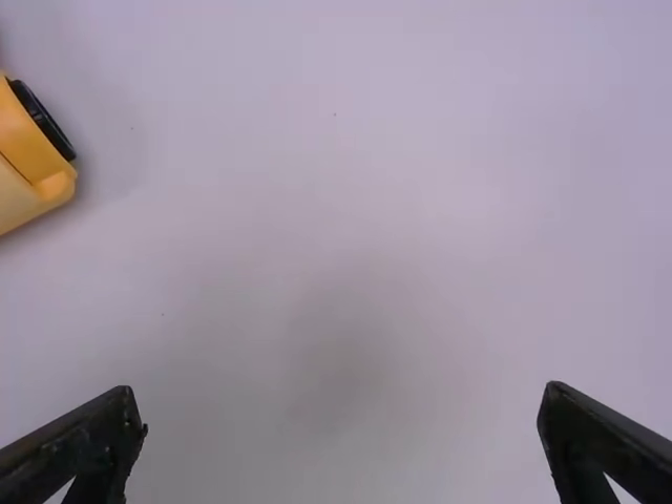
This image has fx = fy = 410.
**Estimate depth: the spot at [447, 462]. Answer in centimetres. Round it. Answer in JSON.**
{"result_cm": 18}

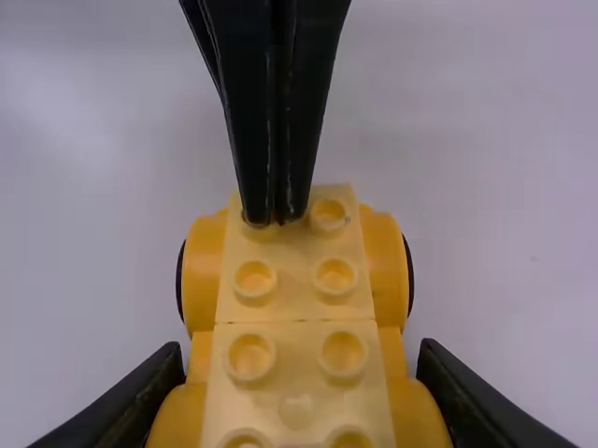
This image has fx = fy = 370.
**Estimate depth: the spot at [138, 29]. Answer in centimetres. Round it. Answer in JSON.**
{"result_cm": 24}

